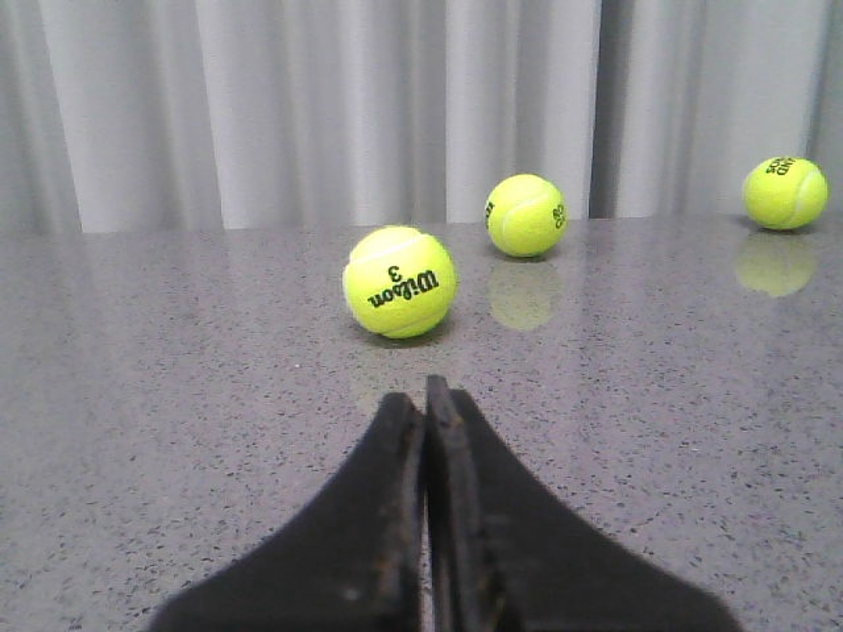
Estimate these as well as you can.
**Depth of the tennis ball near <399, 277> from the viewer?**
14.4 inches

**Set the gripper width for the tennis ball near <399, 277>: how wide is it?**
2.5 inches

